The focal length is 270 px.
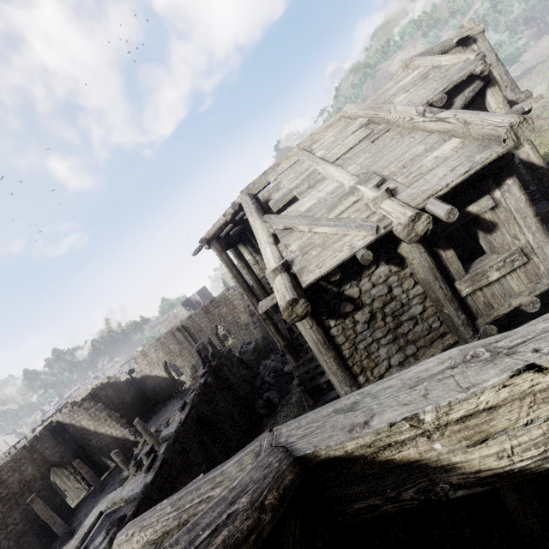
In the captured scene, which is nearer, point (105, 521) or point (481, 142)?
point (481, 142)

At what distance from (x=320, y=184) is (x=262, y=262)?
834 cm

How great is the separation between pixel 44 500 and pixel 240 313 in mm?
22082

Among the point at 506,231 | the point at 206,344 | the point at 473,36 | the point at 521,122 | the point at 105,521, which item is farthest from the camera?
the point at 105,521

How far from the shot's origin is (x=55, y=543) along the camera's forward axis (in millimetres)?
20125

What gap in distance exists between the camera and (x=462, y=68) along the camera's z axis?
7.07 metres

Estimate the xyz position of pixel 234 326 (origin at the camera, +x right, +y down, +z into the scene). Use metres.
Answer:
(-4.70, 6.11, 32.34)

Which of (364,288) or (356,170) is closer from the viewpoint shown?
(364,288)

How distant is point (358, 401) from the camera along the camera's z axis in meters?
2.09

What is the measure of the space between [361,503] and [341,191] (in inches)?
236

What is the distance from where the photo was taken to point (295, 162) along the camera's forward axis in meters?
9.35

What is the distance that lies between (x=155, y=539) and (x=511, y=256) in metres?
7.13

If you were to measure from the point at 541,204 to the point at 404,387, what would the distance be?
9274 mm

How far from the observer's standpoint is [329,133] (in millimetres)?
9297

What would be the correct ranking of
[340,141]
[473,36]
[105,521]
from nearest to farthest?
1. [340,141]
2. [473,36]
3. [105,521]

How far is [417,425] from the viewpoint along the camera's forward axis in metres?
1.74

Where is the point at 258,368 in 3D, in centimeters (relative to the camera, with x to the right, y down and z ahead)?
(-122, 725, 2119)

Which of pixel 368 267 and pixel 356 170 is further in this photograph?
pixel 356 170

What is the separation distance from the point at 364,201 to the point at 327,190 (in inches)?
58.8

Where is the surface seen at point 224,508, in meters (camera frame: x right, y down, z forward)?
(-0.28, 1.28, 1.51)

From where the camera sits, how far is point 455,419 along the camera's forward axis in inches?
66.0

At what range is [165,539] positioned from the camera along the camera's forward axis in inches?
106

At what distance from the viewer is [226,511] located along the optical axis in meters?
1.48
